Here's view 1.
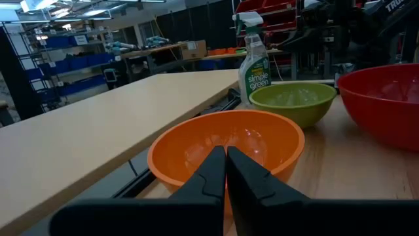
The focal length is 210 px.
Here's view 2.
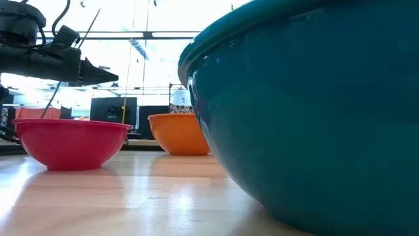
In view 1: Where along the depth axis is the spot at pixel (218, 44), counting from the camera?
359.7 cm
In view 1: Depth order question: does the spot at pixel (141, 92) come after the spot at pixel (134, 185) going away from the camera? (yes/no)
yes
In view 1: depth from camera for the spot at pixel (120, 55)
320.1 cm
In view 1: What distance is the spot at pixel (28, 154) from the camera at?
52.1 cm
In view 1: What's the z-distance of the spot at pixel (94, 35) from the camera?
425.2 cm
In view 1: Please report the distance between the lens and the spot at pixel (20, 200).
34.7 cm
